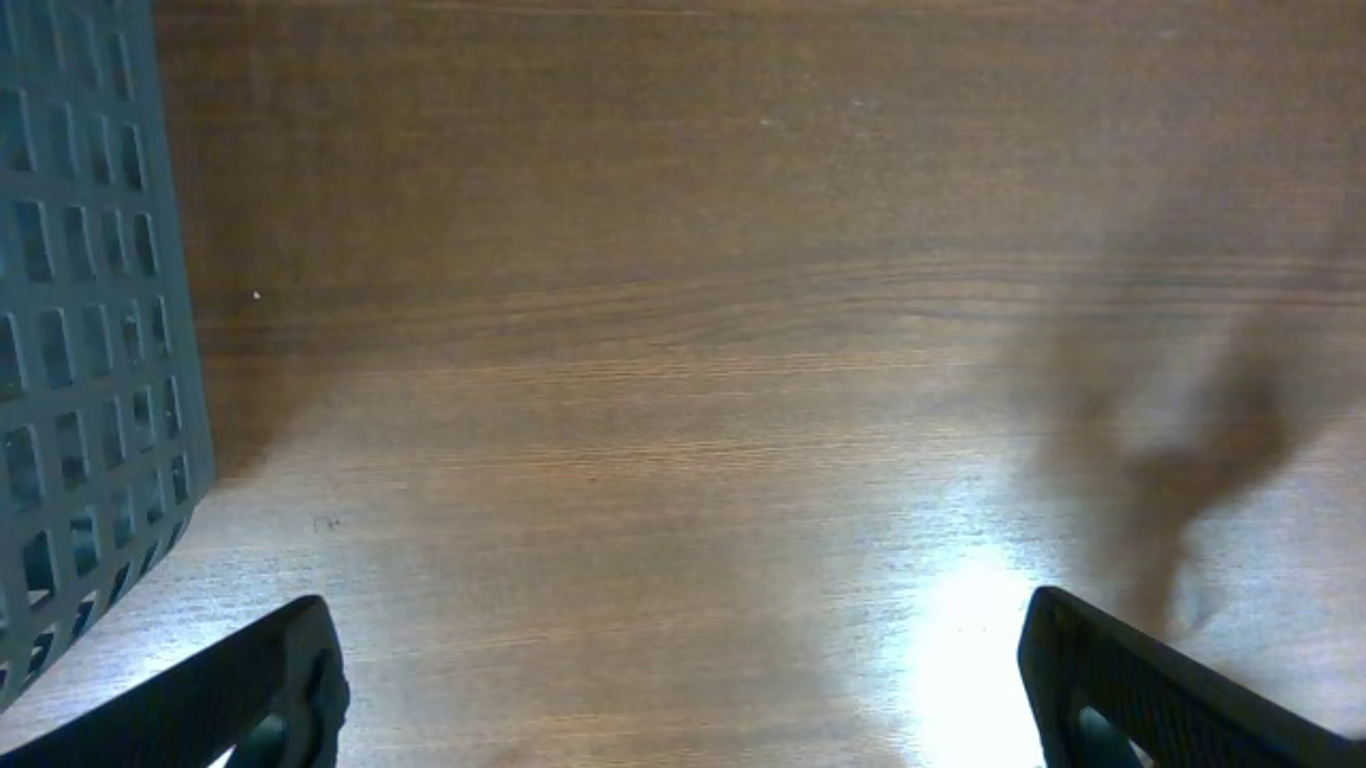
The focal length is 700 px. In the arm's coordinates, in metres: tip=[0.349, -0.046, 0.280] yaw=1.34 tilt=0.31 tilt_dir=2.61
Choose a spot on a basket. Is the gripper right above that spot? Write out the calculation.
Basket: pixel (86, 321)
Going straight down, the gripper lands at: (635, 363)
Offset right in the picture: about -0.214 m
Offset up in the picture: about 0.030 m
Picture right, in the arm's axes = (cos(yaw), sin(yaw)) = (cos(1.34), sin(1.34)) = (0.229, 0.973)
Picture up, in the arm's axes = (-sin(yaw), cos(yaw)) = (-0.973, 0.229)
Move = offset right * picture right + offset up * picture up = -0.214 * (0.229, 0.973) + 0.030 * (-0.973, 0.229) = (-0.078, -0.201) m
Goal = tip + move = (0.349, -0.046) + (-0.078, -0.201) = (0.271, -0.247) m
Length of the move = sqrt((-0.078)^2 + (-0.201)^2) = 0.216 m
Lined up (within 0.02 m)? 0.216 >= 0.02, so no
